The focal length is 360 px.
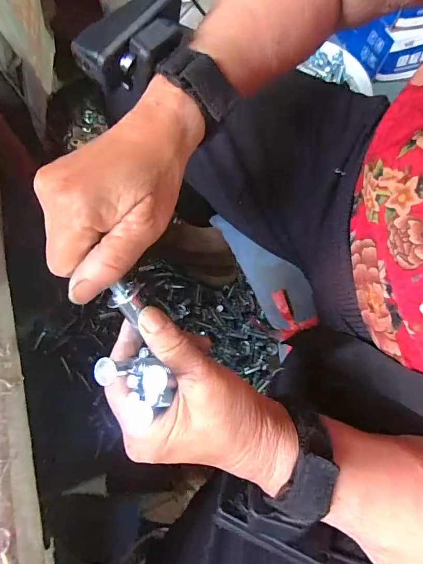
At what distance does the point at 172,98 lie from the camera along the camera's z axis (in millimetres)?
190

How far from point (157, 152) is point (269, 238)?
24.2 centimetres

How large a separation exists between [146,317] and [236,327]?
482 mm

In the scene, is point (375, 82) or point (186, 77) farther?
point (375, 82)

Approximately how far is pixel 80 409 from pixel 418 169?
64.1cm

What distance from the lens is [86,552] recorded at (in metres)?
0.623

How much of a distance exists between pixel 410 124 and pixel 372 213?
0.207 ft

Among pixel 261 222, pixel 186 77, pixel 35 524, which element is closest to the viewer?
pixel 186 77

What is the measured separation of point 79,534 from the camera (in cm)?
62.7

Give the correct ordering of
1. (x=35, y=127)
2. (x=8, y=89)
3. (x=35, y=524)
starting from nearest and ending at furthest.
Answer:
(x=35, y=524) → (x=8, y=89) → (x=35, y=127)

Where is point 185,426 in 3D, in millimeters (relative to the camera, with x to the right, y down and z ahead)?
(-15, 74, 201)

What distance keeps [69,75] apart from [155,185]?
86.7cm

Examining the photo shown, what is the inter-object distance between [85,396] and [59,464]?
0.110 m

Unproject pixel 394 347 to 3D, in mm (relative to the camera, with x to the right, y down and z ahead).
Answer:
(134, 44, 281)

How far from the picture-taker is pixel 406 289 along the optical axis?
24.2 cm

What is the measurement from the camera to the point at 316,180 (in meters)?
0.352

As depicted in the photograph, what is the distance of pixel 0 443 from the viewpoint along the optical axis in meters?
0.217

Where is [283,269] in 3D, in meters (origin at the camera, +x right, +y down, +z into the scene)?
(0.083, -0.021, 0.430)

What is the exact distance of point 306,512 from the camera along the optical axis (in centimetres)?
21.5

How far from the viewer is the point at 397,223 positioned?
0.241 metres

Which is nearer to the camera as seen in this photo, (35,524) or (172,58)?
(172,58)

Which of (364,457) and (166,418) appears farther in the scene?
(364,457)

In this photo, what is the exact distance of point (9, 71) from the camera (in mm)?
483
